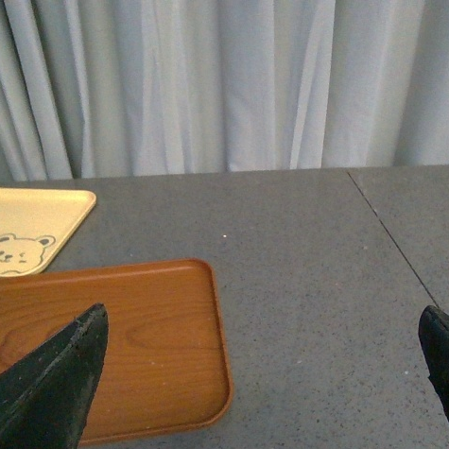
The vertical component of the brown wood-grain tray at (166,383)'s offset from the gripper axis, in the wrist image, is 22.6 cm down.
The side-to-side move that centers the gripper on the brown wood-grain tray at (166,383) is 7.0 cm left.
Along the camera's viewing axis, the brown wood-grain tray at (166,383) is 34.8 cm out.
